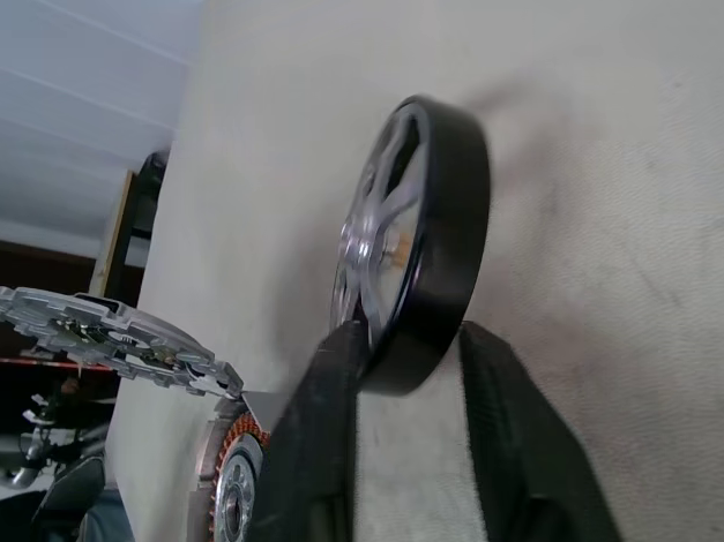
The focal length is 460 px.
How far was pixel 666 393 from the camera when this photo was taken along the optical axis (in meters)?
0.08

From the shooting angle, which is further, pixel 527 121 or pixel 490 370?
pixel 527 121

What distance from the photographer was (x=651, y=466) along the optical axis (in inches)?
3.19

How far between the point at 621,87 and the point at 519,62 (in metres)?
0.03

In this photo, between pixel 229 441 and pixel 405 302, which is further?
pixel 229 441

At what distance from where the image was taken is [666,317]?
0.279 feet

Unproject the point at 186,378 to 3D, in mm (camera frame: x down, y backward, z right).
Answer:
(45, -187, -73)

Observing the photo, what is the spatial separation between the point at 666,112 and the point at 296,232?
16.8cm

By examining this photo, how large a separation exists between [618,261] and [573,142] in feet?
0.10

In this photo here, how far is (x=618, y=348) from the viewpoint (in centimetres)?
9.0

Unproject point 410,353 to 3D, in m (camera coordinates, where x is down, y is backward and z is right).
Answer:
(0.015, -0.084, 0.009)

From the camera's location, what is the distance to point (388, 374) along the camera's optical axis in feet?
0.28

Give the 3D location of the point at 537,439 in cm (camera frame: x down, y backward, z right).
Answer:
(2.5, -6.7, 2.6)

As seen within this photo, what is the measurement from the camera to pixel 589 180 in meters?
0.10

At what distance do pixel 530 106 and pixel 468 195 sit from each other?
0.06m

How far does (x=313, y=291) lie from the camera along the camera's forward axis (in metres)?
0.20

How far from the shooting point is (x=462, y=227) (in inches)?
3.11

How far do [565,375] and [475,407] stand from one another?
32 millimetres

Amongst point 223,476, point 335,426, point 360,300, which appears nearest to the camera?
point 335,426

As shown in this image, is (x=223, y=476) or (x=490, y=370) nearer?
(x=490, y=370)

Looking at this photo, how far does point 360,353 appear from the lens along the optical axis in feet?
0.28

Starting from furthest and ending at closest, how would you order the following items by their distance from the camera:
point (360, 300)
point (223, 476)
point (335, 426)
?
point (223, 476)
point (360, 300)
point (335, 426)

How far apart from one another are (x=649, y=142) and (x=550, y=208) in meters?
0.02
